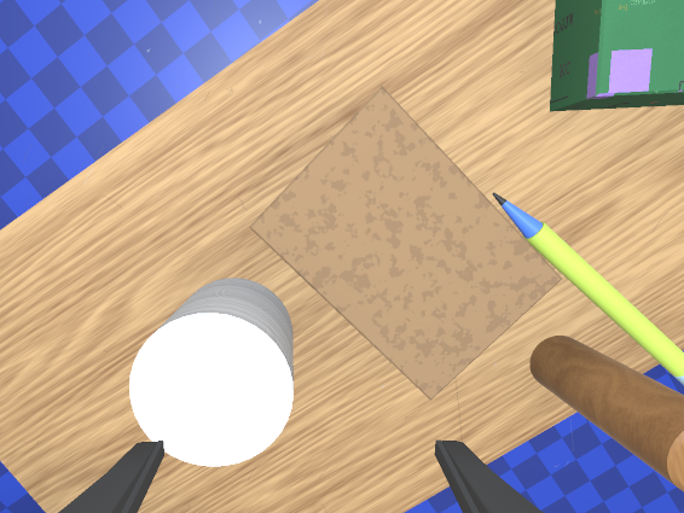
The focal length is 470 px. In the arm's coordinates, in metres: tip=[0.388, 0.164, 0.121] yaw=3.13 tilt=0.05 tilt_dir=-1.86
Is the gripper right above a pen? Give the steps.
Pen: pixel (597, 289)
Spot straight below the gripper: (296, 335)
Gap right in the picture ≈ 0.125 m
Gap up in the picture ≈ 0.022 m
Picture right, in the arm's axes = (cos(yaw), sin(yaw)) = (cos(3.13), sin(3.13)) = (-1.000, 0.012)
Picture up, in the arm's axes = (-sin(yaw), cos(yaw)) = (-0.012, -1.000)
Move = gap right * picture right + gap up * picture up = 0.125 * (-1.000, 0.012) + 0.022 * (-0.012, -1.000) = (-0.125, -0.020) m
New position = tip + move = (0.388, 0.164) + (-0.125, -0.020) = (0.263, 0.144) m
Length of the move = sqrt((-0.125)^2 + (-0.020)^2) = 0.127 m
Lined up (within 0.02 m)? 0.127 >= 0.02, so no
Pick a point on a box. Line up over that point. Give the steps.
Box: pixel (405, 245)
Spot straight below the gripper: (296, 335)
Gap right in the picture ≈ 0.040 m
Gap up in the picture ≈ 0.042 m
Picture right, in the arm's axes = (cos(yaw), sin(yaw)) = (cos(3.13), sin(3.13)) = (-1.000, 0.012)
Picture up, in the arm's axes = (-sin(yaw), cos(yaw)) = (-0.012, -1.000)
Move = gap right * picture right + gap up * picture up = 0.040 * (-1.000, 0.012) + 0.042 * (-0.012, -1.000) = (-0.041, -0.042) m
New position = tip + move = (0.388, 0.164) + (-0.041, -0.042) = (0.347, 0.122) m
Length of the move = sqrt((-0.041)^2 + (-0.042)^2) = 0.059 m
Already lined up (within 0.02 m)? 0.059 >= 0.02, so no
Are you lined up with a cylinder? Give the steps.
Cylinder: pixel (216, 374)
Spot straight below the gripper: (296, 335)
Gap right in the picture ≈ -0.025 m
Gap up in the picture ≈ 0.006 m, ignoring height (the point only appears below the landing spot because of the viewpoint)
Picture right, in the arm's axes = (cos(yaw), sin(yaw)) = (cos(3.13), sin(3.13)) = (-1.000, 0.012)
Picture up, in the arm's axes = (-sin(yaw), cos(yaw)) = (-0.012, -1.000)
Move = gap right * picture right + gap up * picture up = -0.025 * (-1.000, 0.012) + 0.006 * (-0.012, -1.000) = (0.025, -0.006) m
New position = tip + move = (0.388, 0.164) + (0.025, -0.006) = (0.413, 0.158) m
Length of the move = sqrt(0.025^2 + (-0.006)^2) = 0.026 m
Lined up (within 0.02 m)? 0.026 >= 0.02, so no
